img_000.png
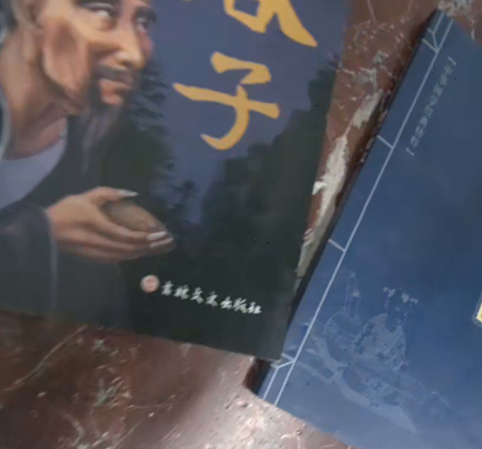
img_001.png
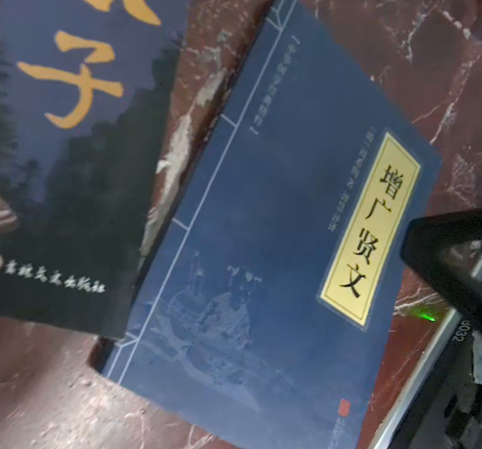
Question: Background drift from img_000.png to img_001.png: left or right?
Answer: left

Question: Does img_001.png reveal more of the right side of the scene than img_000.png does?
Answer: yes

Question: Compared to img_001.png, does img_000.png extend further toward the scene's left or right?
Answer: left

